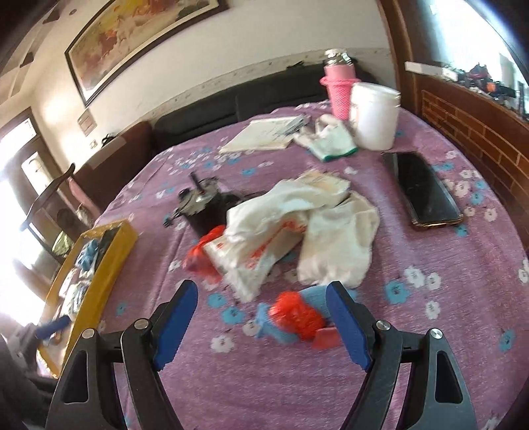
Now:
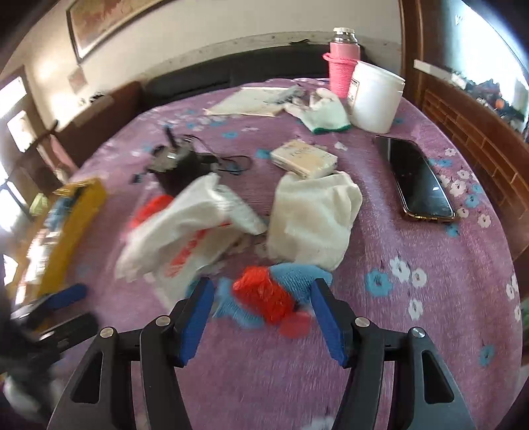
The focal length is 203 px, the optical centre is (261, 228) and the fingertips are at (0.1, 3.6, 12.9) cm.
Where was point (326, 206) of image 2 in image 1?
[347, 230]
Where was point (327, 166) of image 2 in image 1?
[342, 192]
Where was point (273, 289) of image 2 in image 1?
[306, 310]
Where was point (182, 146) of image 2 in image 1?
[207, 188]
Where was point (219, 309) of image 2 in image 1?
[259, 331]
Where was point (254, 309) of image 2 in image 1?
[290, 329]
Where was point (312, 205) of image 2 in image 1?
[334, 231]
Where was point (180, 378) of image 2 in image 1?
[228, 392]
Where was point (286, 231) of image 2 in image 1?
[314, 257]
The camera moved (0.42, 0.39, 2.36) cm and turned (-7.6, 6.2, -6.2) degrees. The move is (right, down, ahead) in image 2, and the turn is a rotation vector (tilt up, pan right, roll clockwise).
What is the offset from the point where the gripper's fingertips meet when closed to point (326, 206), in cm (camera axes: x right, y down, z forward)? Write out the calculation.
In image 1: (347, 230)
Lens distortion: small
With the camera's turn undone = (347, 230) rotated by (7.6, -6.2, 6.2) degrees = (323, 211)
Parallax in y = 211 - 206 = 5 px, too small to triangulate
Depth by eye: about 15.9 cm
Right of the camera: about 5.3 cm
Down from the camera: about -1.8 cm
From the fingertips = (right, down, depth) - fingertips = (5.3, -1.8, 15.9) - (0.1, 3.6, 12.9) = (5.2, -5.4, 3.0) cm
Would closing now pinch that exact spot? no
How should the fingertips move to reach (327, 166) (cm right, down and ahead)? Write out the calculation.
In image 1: (342, 192)
Lens distortion: small
With the camera's turn undone = (342, 192) rotated by (7.6, -6.2, 6.2) degrees = (324, 173)
Parallax in y = 173 - 166 = 7 px, too small to triangulate
Depth by eye: about 20.4 cm
Right of the camera: about 7.1 cm
Down from the camera: about -6.6 cm
From the fingertips = (right, down, depth) - fingertips = (7.1, -6.6, 20.4) - (0.1, 3.6, 12.9) = (7.0, -10.2, 7.5) cm
Would closing now pinch that exact spot? no
